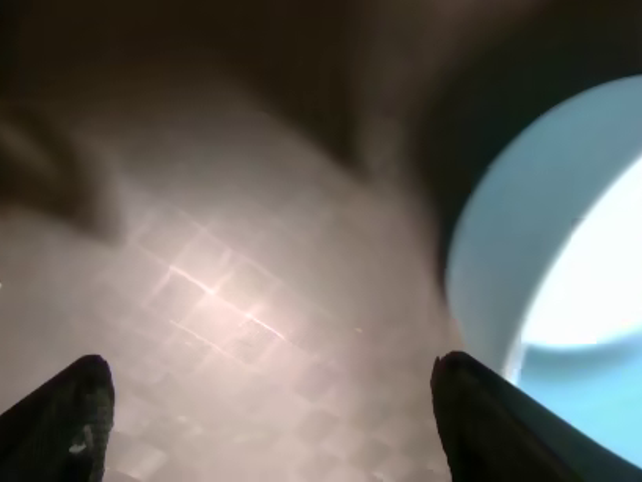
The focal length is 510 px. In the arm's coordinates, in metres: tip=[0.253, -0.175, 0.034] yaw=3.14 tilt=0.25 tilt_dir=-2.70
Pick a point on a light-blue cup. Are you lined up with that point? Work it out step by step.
Light-blue cup: at (609, 278)
Spot straight below the gripper: (235, 276)
Offset right in the picture ≈ 0.116 m
Offset up in the picture ≈ -0.012 m
Picture right, in the arm's axes = (cos(yaw), sin(yaw)) = (cos(3.14), sin(3.14)) = (-1.000, 0.002)
Picture up, in the arm's axes = (-sin(yaw), cos(yaw)) = (-0.002, -1.000)
Move = offset right × picture right + offset up × picture up = 0.116 × (-1.000, 0.002) + (-0.012) × (-0.002, -1.000) = (-0.116, 0.012) m
New position = tip + move = (0.253, -0.175) + (-0.116, 0.012) = (0.137, -0.163) m
Distance to move = √((-0.116)² + 0.012²) = 0.117 m
Lined up (within 0.02 m)? 0.117 ≥ 0.02, so no
